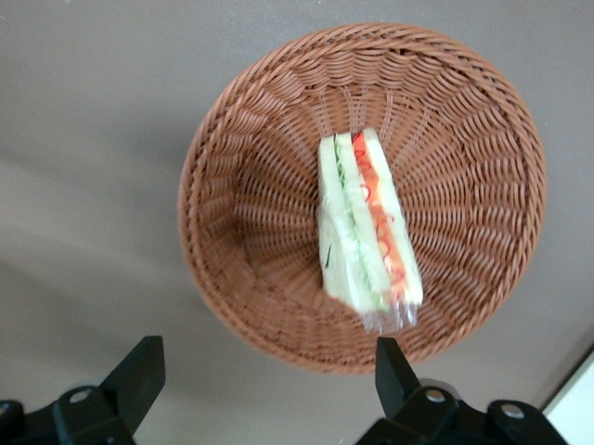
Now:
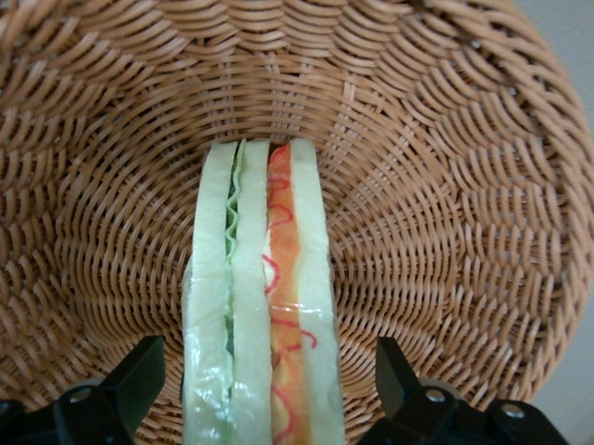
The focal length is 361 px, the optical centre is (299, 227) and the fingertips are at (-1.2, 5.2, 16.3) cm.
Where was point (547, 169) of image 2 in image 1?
[504, 122]
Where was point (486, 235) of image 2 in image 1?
[483, 168]
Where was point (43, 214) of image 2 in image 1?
[229, 192]
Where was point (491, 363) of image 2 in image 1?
[499, 247]
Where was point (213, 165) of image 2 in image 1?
[324, 148]
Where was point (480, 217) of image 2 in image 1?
[477, 158]
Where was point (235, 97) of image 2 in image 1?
[328, 112]
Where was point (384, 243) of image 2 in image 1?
[422, 182]
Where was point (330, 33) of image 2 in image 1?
[376, 72]
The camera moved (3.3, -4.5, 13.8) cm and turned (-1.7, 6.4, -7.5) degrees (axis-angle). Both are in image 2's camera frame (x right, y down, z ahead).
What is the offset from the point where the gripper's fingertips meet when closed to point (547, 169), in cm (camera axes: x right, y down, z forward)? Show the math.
Match in image 1: (504, 122)
Lens distortion: small
Without the rotation = (504, 122) rotated by (1.7, -6.4, 7.5) degrees = (467, 140)
Disparity in x = 467 - 547 = -80 px
Pixels from centre = 467 - 299 = 168 px
Depth = (focal length * move right - pixels from centre * move ahead) / disparity = (361 * 3.3 - 168 * 13.8) / (-80) = (1191.3 - 2318.4) / (-80) = -1127.1 / (-80) = 14.1 cm
Right of the camera = (x - centre x) * depth / focal length = (547 - 299) * 14.1 / 361 = 9.7 cm
Down from the camera = (y - centre y) * depth / focal length = (169 - 227) * 14.1 / 361 = -2.3 cm
Offset = (right, down, depth) - fingertips = (9.7, -2.3, 14.1) - (-1.2, 5.2, 16.3) = (10.9, -7.5, -2.2) cm
Between the fingers? no
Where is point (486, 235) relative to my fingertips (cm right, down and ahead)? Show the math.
Match in image 1: (483, 168)
Lens distortion: small
Without the rotation = (483, 168) rotated by (1.7, -6.4, 7.5) degrees = (442, 181)
Disparity in y = 181 - 235 = -54 px
Pixels from centre = 181 - 227 = -46 px
Depth = (focal length * move down - pixels from centre * move ahead) / disparity = (361 * (-4.5) - (-46) * 13.8) / (-54) = (-1624.5 - (-634.8)) / (-54) = -989.7 / (-54) = 18.3 cm
Right of the camera = (x - centre x) * depth / focal length = (486 - 299) * 18.3 / 361 = 9.5 cm
Down from the camera = (y - centre y) * depth / focal length = (235 - 227) * 18.3 / 361 = 0.4 cm
Offset = (right, down, depth) - fingertips = (9.5, 0.4, 18.3) - (-1.2, 5.2, 16.3) = (10.7, -4.8, 2.0) cm
Between the fingers? no
